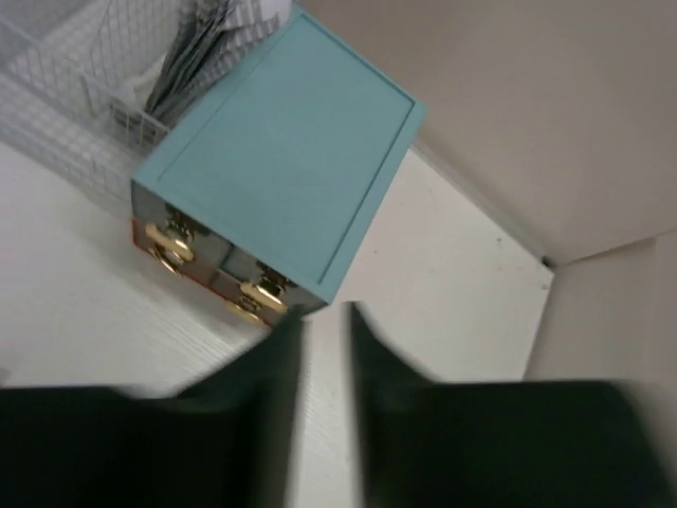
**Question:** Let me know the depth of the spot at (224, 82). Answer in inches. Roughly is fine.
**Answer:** ~13 inches

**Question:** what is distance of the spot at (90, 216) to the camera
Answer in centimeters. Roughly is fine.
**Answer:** ~39 centimeters

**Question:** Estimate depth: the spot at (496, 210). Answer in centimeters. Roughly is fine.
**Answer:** ~64 centimeters

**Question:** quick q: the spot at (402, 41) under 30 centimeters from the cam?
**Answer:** no

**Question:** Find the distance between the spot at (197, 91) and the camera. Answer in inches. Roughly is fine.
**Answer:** ~13 inches

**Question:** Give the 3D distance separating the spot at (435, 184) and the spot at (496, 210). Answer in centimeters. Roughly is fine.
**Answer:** ~12 centimeters

